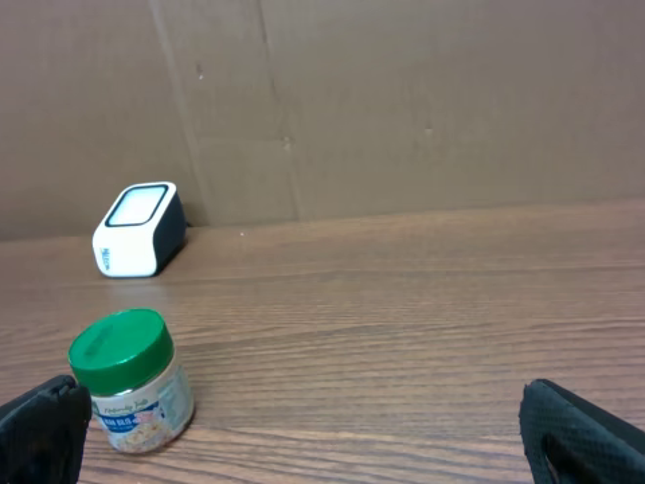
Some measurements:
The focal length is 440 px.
how far is the hand from the jar at (126, 369) at the finger tips
(in mm) 224mm.
